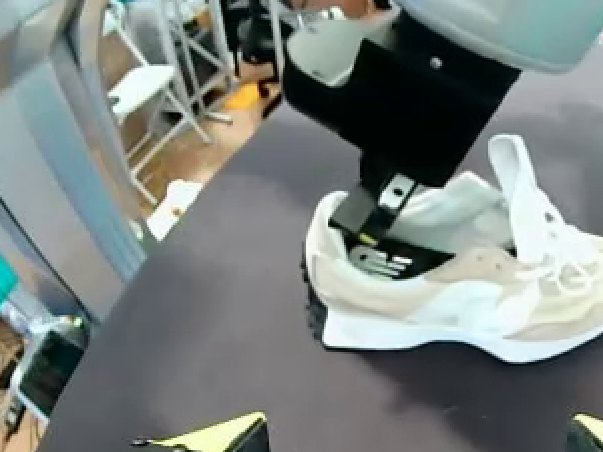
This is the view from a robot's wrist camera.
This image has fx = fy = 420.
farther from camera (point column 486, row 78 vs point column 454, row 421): point column 454, row 421
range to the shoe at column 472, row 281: 255 millimeters
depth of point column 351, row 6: 2661 millimeters
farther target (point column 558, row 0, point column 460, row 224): point column 460, row 224
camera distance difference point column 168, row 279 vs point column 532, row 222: 177 millimeters
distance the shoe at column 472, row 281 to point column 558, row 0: 195 millimeters
